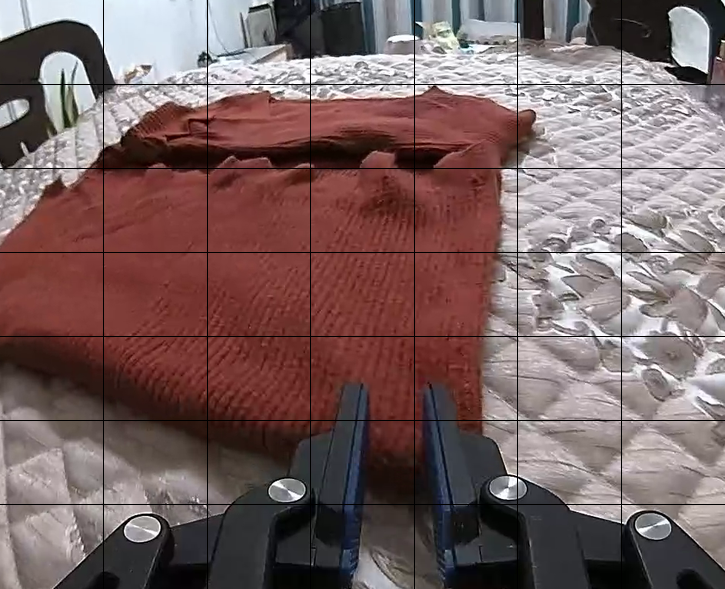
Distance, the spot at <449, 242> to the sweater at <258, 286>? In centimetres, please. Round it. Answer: 8 centimetres.
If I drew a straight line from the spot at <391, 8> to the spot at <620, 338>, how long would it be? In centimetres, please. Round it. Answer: 440 centimetres.
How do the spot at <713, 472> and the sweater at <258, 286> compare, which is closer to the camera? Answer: The spot at <713, 472>.
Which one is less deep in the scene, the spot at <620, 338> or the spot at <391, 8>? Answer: The spot at <620, 338>.
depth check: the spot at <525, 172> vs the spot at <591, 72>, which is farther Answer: The spot at <591, 72>.
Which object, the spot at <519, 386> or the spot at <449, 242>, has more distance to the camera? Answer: The spot at <449, 242>.
